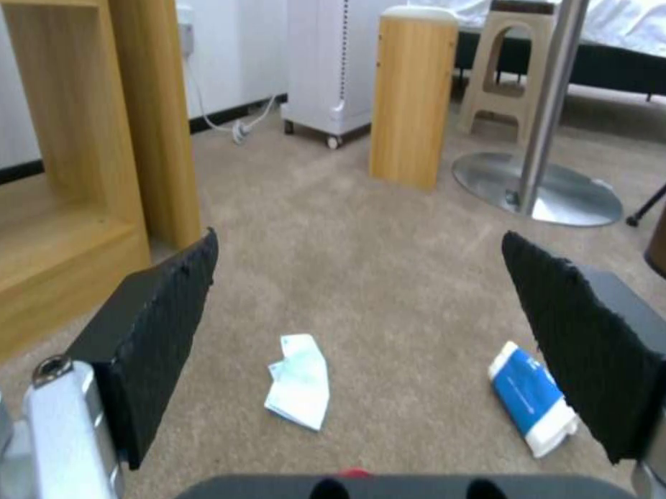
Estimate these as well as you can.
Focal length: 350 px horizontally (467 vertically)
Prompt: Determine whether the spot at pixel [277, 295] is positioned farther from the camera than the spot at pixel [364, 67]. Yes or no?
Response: No

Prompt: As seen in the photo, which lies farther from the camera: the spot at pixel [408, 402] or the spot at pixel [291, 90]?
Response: The spot at pixel [291, 90]

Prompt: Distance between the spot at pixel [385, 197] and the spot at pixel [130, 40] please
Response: 74.0 cm

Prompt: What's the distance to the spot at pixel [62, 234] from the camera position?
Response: 67.6 cm

